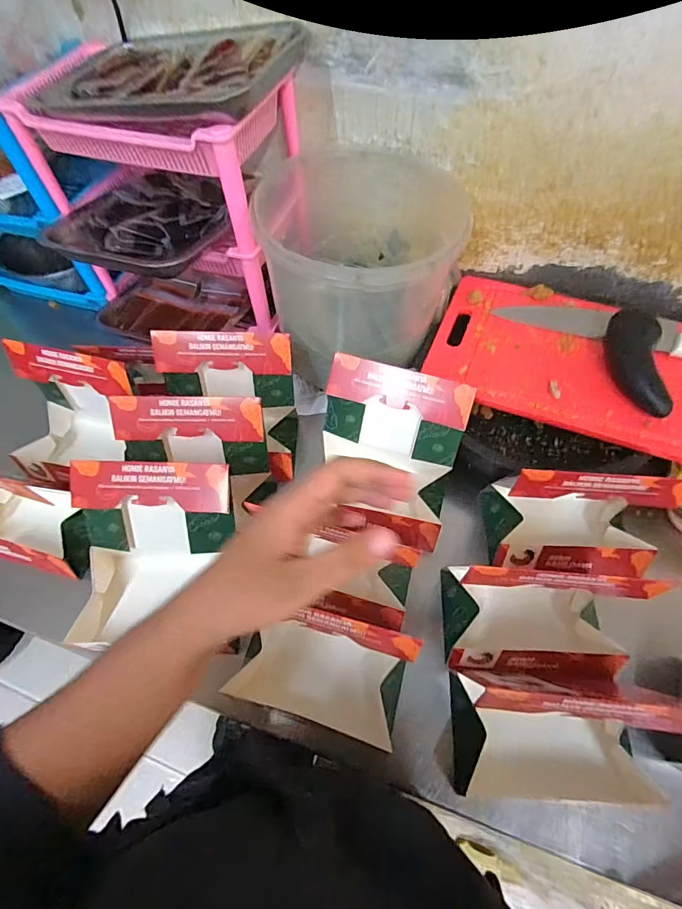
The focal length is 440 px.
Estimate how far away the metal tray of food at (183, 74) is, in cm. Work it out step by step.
Edges: (29, 97), (297, 65)
Physical size ≈ 31.9 cm
Apparent size = √((297 − 29)² + (97 − 65)²) = 270 px
Distance = focal length × physical size / apparent size = 440 × 31.9 / 270 = 52.0 cm
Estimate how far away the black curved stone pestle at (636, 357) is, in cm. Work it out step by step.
Edges: (631, 309), (647, 414)
Physical size ≈ 13.6 cm
Apparent size = √((647 − 631)² + (414 − 309)²) = 106 px
Distance = focal length × physical size / apparent size = 440 × 13.6 / 106 = 56.5 cm
